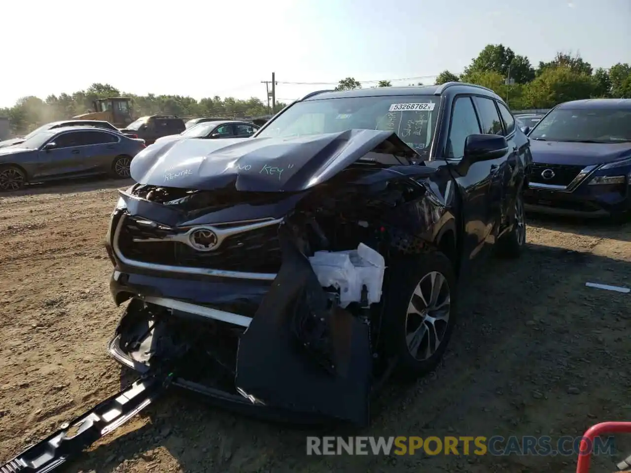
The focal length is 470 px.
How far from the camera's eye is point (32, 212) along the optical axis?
866 centimetres

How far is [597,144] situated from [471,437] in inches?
263

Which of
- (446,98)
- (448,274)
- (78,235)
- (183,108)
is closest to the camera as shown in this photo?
(448,274)

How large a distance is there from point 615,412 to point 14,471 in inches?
124

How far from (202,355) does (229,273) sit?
572 millimetres

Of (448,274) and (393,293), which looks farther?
(448,274)

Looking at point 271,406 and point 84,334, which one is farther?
point 84,334

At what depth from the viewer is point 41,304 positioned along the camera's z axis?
4344 mm

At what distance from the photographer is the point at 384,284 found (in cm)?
260

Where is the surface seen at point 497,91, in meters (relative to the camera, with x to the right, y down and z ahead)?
(19.63, -15.68, 50.94)

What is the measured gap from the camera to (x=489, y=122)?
4.61 meters

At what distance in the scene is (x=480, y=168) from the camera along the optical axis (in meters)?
3.85

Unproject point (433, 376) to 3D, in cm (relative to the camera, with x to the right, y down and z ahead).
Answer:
(77, 91, 308)

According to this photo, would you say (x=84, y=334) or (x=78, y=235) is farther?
(x=78, y=235)

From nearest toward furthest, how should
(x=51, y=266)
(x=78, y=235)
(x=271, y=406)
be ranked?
(x=271, y=406), (x=51, y=266), (x=78, y=235)

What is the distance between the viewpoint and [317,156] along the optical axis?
8.31 ft

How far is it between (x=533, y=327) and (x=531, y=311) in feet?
1.09

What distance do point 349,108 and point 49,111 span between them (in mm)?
78754

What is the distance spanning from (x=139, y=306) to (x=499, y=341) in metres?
2.59

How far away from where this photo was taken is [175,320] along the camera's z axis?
8.51 ft

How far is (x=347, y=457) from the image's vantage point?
2.39 metres

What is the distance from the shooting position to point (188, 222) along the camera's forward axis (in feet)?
8.17

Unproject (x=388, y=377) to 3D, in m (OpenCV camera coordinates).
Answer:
(0.40, 0.77, 2.57)
